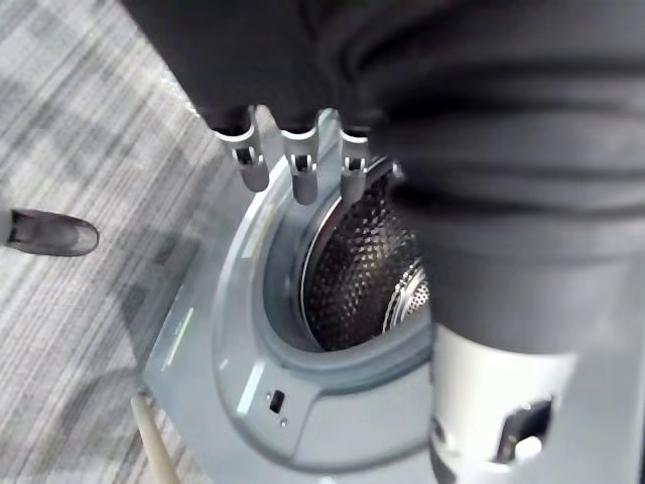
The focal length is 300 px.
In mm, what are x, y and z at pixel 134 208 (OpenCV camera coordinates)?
(-375, -77, 580)

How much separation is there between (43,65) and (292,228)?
49.7 cm

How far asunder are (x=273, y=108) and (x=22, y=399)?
0.680m

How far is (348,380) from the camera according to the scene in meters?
0.236

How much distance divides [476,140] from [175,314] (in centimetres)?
62.2

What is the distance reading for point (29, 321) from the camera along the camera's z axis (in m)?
0.483

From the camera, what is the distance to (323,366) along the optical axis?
26.0 centimetres

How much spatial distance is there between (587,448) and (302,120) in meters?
0.177

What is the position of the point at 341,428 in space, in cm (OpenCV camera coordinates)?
(0.6, 13.0, 22.1)

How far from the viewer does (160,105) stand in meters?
0.609

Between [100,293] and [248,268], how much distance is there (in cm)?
30.8

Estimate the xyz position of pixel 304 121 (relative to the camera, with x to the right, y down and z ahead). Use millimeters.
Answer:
(-11, -53, 127)

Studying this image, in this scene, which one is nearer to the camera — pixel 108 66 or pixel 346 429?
pixel 346 429

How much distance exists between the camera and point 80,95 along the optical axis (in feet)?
1.728

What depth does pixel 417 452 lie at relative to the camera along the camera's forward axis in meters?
0.173

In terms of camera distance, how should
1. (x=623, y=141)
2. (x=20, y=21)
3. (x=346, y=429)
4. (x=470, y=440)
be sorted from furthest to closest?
1. (x=20, y=21)
2. (x=346, y=429)
3. (x=470, y=440)
4. (x=623, y=141)

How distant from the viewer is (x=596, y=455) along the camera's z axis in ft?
0.393

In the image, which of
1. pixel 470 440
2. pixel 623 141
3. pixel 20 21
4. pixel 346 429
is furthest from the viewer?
pixel 20 21

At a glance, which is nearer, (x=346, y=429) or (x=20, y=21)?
(x=346, y=429)

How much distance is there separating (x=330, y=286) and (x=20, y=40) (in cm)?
63.0

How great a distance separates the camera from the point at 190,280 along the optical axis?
0.580m

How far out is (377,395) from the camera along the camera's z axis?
8.34 inches

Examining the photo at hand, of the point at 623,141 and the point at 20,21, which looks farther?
the point at 20,21
